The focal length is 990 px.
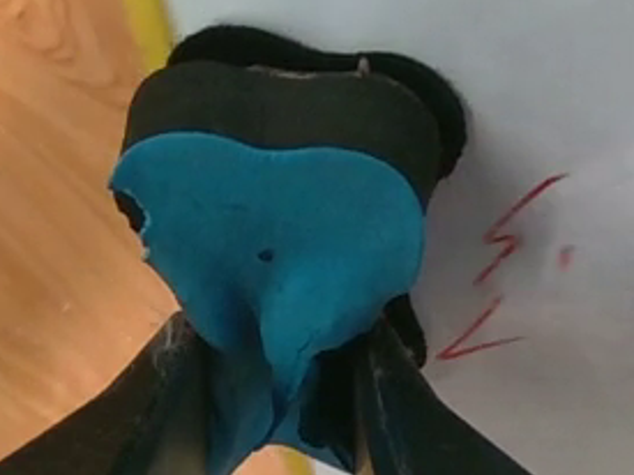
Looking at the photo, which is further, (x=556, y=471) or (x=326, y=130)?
(x=556, y=471)

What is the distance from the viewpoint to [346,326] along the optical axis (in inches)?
4.73

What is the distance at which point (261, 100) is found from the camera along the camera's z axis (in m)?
0.109

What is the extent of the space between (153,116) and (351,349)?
0.041m

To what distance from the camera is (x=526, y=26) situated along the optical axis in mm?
106

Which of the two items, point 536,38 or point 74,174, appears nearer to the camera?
point 536,38

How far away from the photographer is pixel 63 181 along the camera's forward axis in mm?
331

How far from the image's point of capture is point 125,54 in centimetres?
32.9

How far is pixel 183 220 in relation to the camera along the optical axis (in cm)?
11.2

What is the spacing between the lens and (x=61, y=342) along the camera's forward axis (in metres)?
0.325

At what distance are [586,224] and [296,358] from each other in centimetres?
4.0

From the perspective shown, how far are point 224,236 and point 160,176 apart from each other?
11 millimetres

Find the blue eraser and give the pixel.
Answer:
(275, 252)

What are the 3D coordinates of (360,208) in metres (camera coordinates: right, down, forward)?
(0.005, -0.003, 0.108)

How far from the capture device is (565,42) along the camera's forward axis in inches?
4.14

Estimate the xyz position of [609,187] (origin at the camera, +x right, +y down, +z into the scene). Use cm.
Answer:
(3.5, -0.6, 11.9)

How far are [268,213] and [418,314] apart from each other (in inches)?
1.86
